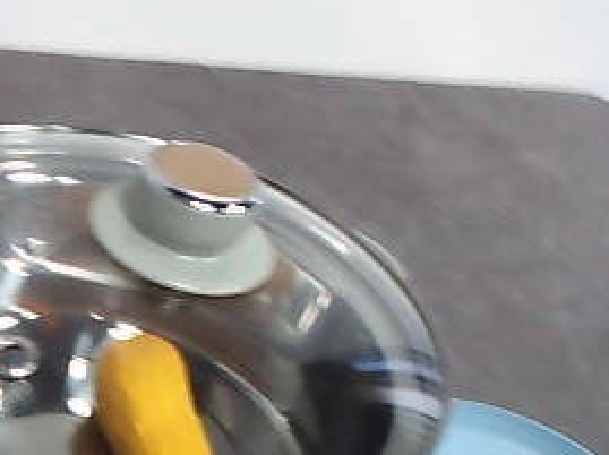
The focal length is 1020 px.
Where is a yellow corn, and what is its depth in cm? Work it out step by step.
Location: (161, 433)
Opposite edges: (109, 451), (203, 419)
Size in pixels = √((203 - 109)² + (451 - 419)²) = 99 px
Physical size ≈ 4.2 cm
Depth = focal length · physical size / size in pixels = 1020 · 4.2 / 99 = 43.3 cm
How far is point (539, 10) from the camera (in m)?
1.106
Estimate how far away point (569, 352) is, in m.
0.729
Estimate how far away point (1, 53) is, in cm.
83.4
